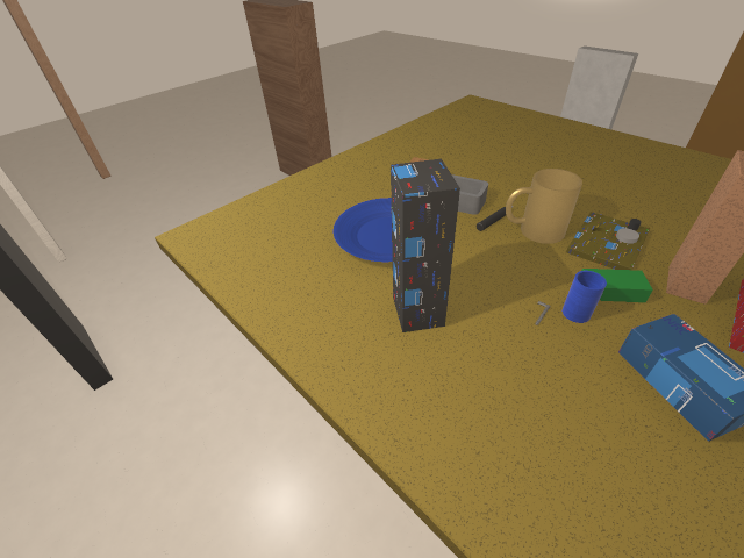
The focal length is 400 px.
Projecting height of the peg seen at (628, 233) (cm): 0.8
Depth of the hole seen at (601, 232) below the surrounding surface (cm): 0.7
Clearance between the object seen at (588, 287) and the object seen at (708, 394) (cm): 5.6
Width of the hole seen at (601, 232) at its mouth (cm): 2.8
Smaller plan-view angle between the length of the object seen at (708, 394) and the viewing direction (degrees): 17
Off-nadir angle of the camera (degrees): 48
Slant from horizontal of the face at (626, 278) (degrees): 0
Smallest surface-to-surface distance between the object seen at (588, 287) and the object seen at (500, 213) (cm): 20.0
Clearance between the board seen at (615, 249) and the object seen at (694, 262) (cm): 4.5
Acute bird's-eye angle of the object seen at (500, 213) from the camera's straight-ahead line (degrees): 52
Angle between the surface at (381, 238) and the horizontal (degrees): 0
